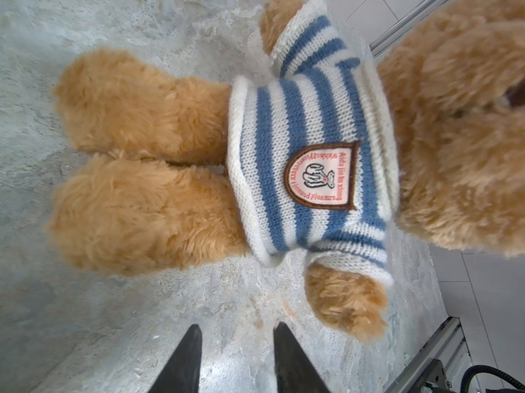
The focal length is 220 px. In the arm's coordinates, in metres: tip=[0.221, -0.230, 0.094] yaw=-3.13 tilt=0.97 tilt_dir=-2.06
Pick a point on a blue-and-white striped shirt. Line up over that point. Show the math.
Blue-and-white striped shirt: pixel (302, 153)
Where the gripper would land: (166, 319)
Offset right in the picture ≈ 0.019 m
Offset up in the picture ≈ 0.076 m
Picture right, in the arm's axes = (cos(yaw), sin(yaw)) = (cos(-3.13), sin(-3.13)) = (-1.000, -0.012)
Picture up, in the arm's axes = (-sin(yaw), cos(yaw)) = (0.012, -1.000)
Move = offset right × picture right + offset up × picture up = 0.019 × (-1.000, -0.012) + 0.076 × (0.012, -1.000) = (-0.018, -0.076) m
Goal = tip + move = (0.221, -0.230) + (-0.018, -0.076) = (0.203, -0.306) m
Distance to move = √((-0.018)² + (-0.076)²) = 0.078 m
Lined up already (within 0.02 m)? 0.078 ≥ 0.02, so no
